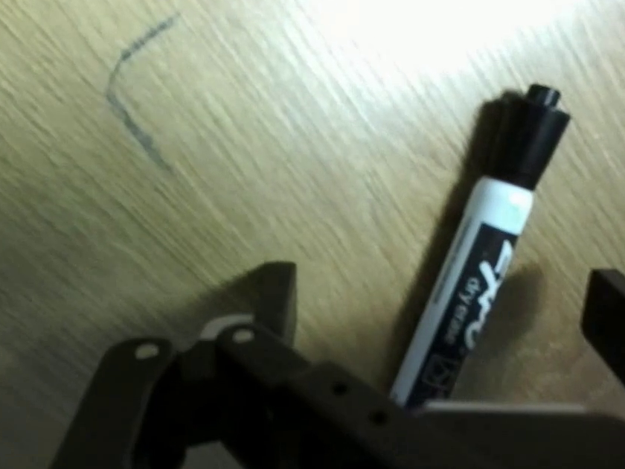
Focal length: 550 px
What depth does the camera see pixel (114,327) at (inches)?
6.6 inches
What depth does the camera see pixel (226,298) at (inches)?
6.7 inches
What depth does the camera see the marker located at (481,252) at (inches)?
6.4 inches
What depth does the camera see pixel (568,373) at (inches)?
7.7 inches
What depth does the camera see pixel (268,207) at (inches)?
6.5 inches
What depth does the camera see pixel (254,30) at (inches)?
6.1 inches
